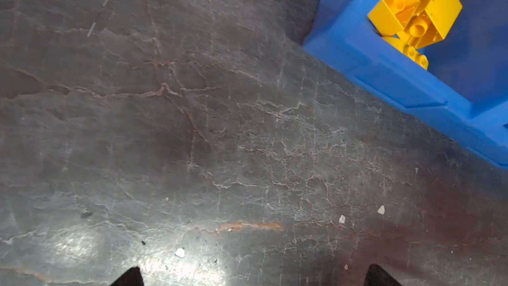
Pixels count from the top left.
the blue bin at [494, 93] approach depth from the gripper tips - 10.4 centimeters
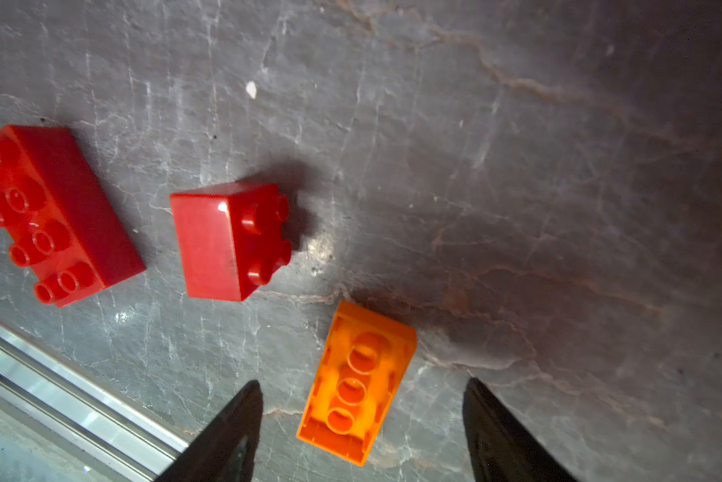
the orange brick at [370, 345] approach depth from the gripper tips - 1.6 centimeters
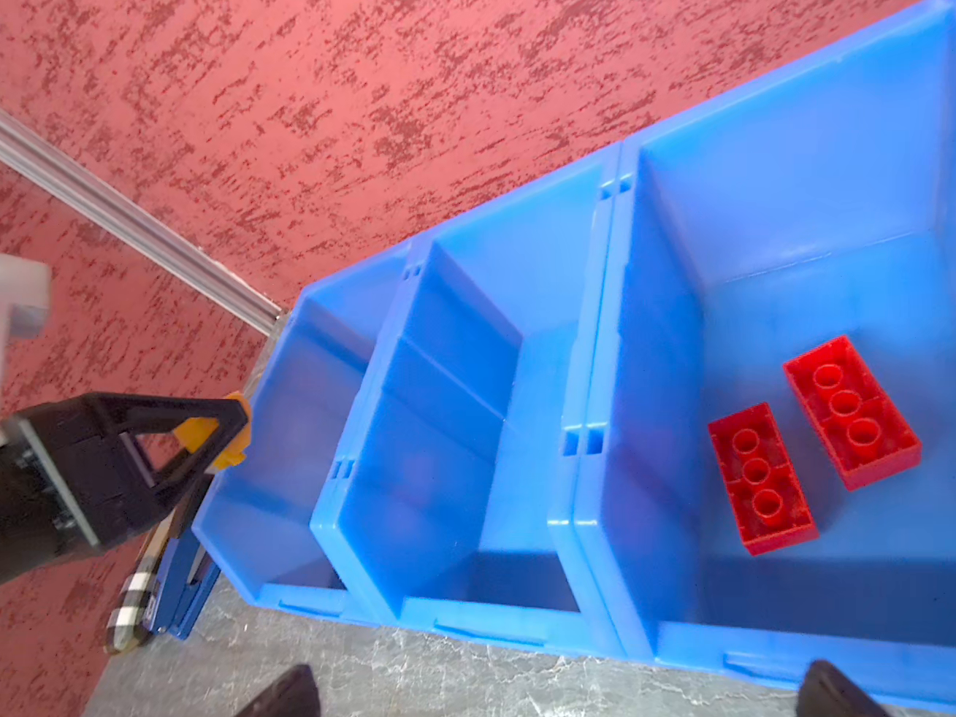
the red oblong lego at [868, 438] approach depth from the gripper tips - 13.5 centimeters
